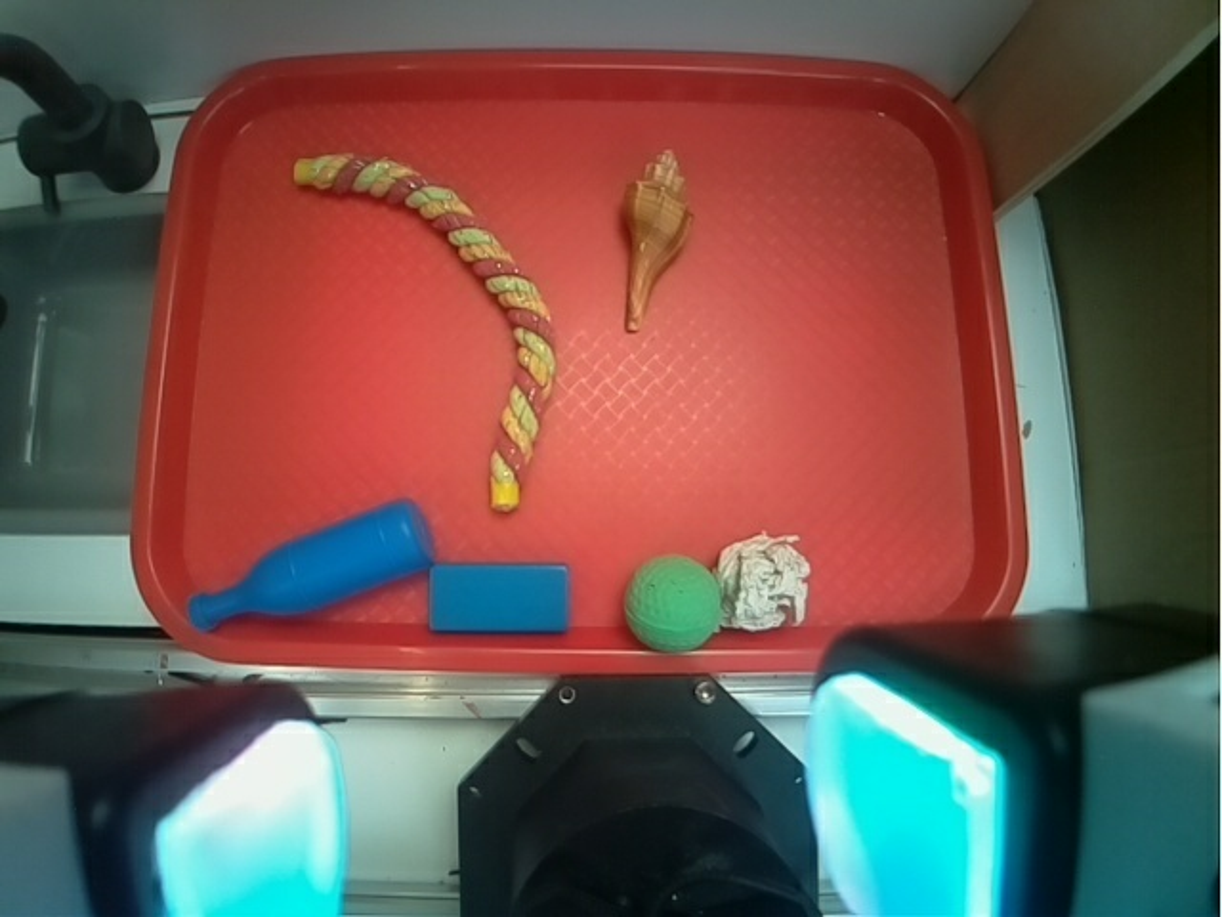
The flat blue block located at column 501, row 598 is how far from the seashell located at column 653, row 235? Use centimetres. 18.6 centimetres
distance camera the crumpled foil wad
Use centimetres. 28.1 centimetres
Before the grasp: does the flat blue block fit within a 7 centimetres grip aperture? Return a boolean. true
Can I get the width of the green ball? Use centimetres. 4.2 centimetres
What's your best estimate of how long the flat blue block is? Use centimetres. 6.2 centimetres
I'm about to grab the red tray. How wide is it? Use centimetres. 41.6 centimetres
